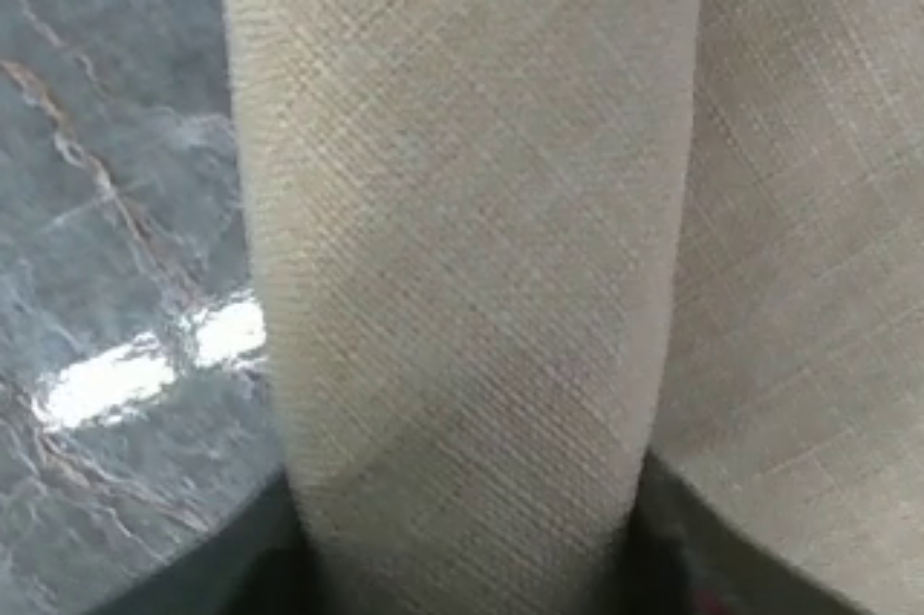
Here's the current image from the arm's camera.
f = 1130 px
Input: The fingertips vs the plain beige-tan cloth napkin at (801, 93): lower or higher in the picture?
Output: lower
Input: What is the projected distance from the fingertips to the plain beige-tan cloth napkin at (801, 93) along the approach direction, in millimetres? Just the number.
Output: 28
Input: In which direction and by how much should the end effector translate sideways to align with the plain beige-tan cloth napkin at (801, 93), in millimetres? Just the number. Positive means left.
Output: -40
